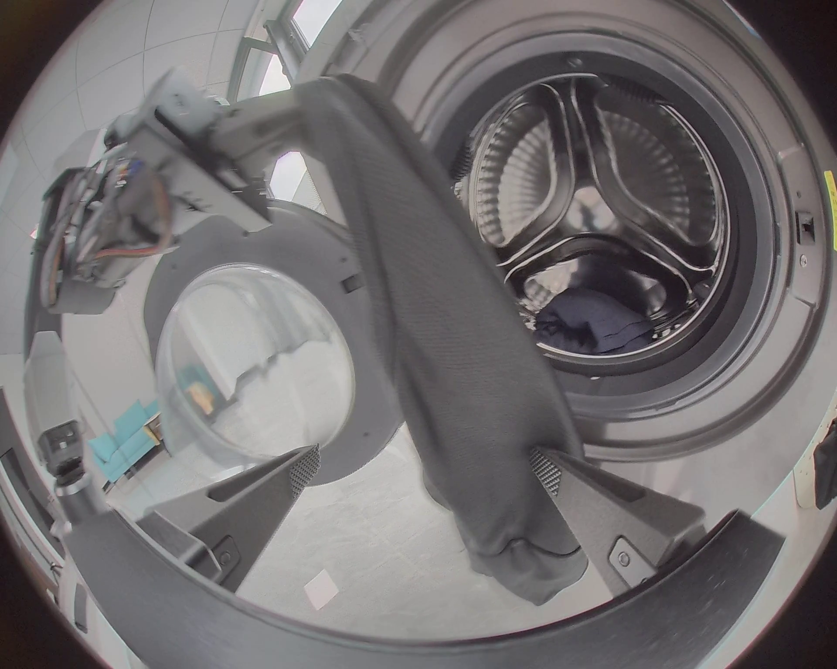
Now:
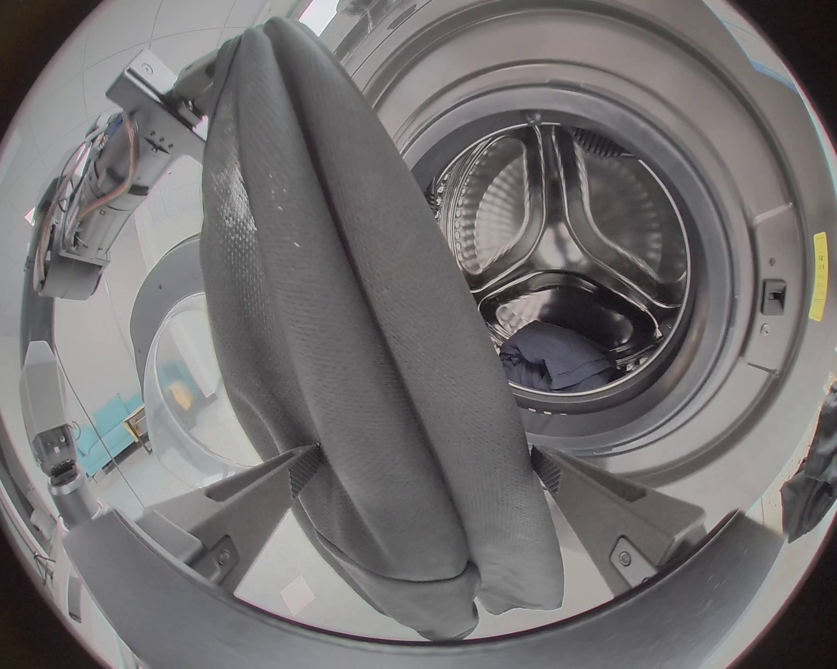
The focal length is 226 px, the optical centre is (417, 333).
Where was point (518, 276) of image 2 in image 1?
[546, 245]
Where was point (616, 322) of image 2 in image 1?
[647, 290]
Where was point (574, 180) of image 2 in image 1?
[600, 146]
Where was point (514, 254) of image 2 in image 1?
[540, 223]
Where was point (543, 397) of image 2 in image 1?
[591, 360]
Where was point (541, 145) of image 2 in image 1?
[563, 111]
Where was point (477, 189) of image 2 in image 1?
[497, 161]
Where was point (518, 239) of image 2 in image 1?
[544, 209]
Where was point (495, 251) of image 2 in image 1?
[519, 223]
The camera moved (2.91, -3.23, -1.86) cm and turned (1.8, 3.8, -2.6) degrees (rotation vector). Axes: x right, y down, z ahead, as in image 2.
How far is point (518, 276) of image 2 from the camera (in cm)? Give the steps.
Same point in image 1: (546, 245)
Lens distortion: too large to triangulate
Estimated depth ≈ 42.7 cm
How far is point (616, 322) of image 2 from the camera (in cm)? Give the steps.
Same point in image 1: (647, 290)
Lens distortion: too large to triangulate
Estimated depth ≈ 33.9 cm
